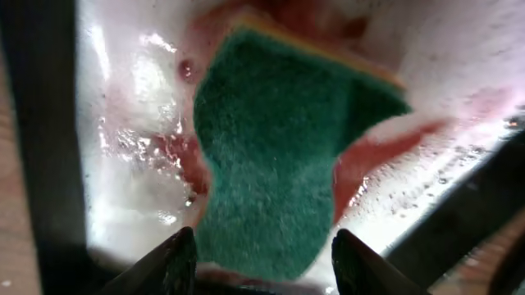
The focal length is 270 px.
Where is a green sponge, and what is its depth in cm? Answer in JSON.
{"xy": [289, 105], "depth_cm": 10.5}
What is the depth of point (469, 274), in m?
0.207
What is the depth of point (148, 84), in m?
0.104
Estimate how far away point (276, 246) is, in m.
0.145
